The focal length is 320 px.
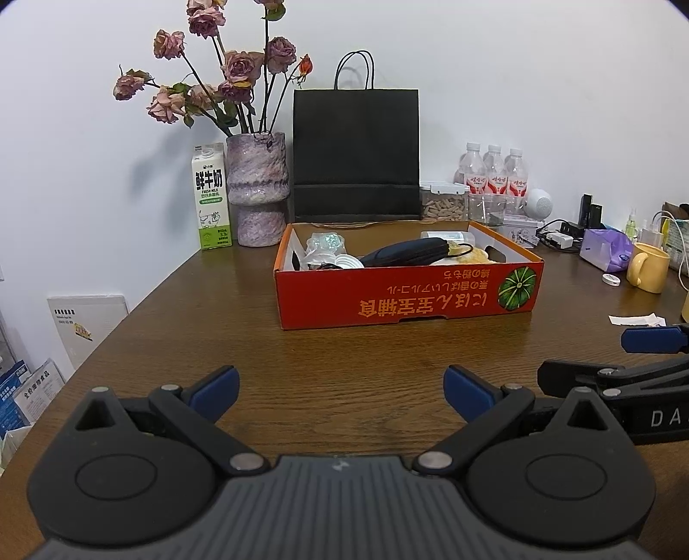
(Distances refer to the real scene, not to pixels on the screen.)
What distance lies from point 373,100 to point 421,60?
0.215m

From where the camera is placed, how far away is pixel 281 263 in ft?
1.165

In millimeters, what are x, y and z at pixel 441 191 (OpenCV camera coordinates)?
(210, -204, 632)

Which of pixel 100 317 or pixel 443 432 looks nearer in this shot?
pixel 443 432

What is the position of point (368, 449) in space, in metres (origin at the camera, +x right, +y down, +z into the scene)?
(0.019, 0.115, 0.208)

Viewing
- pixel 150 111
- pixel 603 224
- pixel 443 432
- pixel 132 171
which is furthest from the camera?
pixel 603 224

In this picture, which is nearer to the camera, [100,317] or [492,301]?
[492,301]

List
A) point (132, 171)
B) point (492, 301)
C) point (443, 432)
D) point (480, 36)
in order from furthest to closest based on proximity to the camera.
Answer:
point (132, 171) > point (480, 36) > point (492, 301) > point (443, 432)

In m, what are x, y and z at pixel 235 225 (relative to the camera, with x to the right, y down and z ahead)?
(-0.248, -0.147, 0.714)

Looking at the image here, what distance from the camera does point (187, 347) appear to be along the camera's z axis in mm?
330

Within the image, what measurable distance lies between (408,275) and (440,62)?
62.2 centimetres

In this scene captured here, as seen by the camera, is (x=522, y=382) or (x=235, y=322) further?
(x=235, y=322)

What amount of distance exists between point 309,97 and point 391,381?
557mm

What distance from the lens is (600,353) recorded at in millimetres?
279

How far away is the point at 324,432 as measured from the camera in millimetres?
224

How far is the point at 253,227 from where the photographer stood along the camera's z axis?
65.9cm

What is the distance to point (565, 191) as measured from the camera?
73.6cm

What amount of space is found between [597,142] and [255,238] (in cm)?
102.4

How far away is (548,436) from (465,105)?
80.9 centimetres

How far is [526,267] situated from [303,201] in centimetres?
44.7

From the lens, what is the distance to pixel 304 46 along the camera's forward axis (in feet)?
1.956

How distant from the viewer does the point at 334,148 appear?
0.602 metres

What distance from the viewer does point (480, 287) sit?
35.5cm
